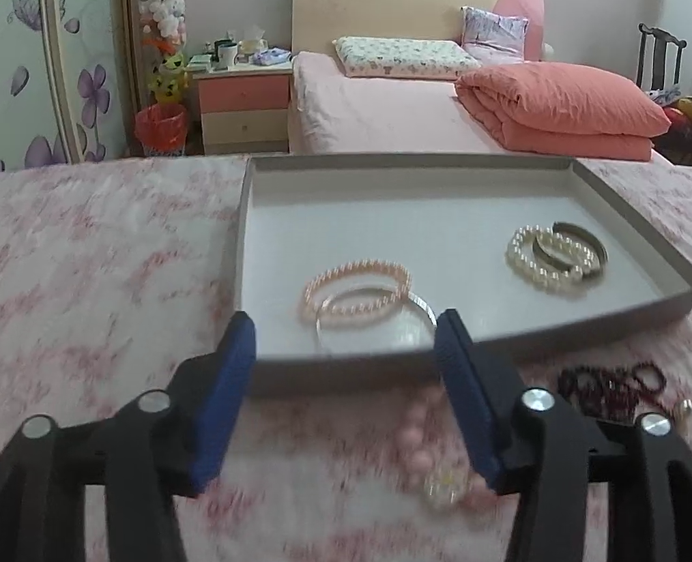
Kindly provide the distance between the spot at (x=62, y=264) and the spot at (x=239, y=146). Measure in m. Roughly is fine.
1.81 meters
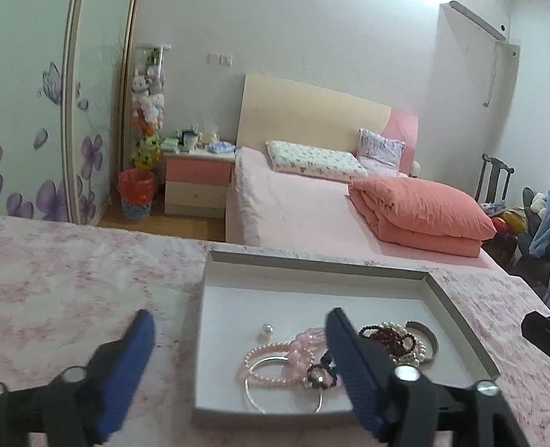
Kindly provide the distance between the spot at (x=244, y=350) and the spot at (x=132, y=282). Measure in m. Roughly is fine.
0.16 meters
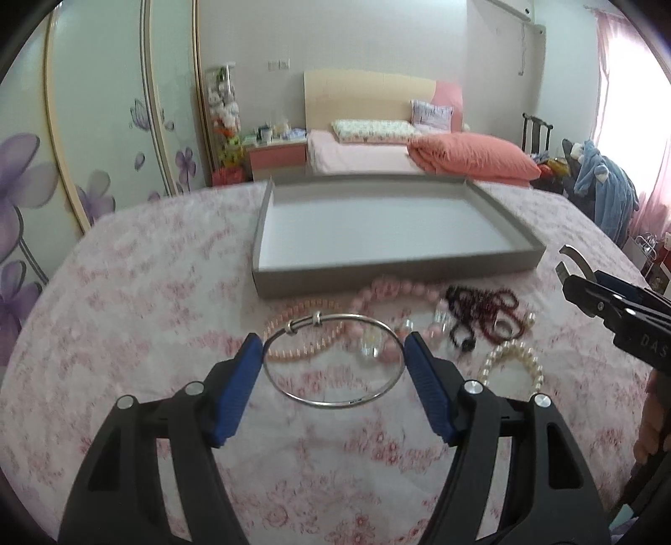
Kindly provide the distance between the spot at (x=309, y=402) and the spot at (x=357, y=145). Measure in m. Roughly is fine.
1.77 meters
